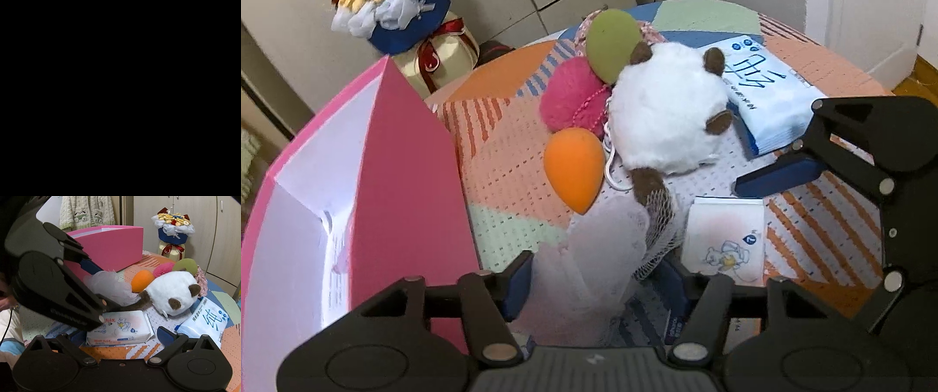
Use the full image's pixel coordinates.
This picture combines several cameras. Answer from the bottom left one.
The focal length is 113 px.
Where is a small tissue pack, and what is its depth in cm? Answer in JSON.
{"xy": [118, 328], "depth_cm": 13.5}
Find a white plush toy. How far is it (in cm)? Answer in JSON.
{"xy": [171, 292], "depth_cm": 14.1}
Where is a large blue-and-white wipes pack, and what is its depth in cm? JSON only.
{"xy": [203, 324], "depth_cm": 13.1}
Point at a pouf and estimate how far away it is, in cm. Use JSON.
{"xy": [108, 287], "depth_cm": 14.9}
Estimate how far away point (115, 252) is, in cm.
24.4
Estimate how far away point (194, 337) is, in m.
0.121
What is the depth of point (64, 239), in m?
0.117
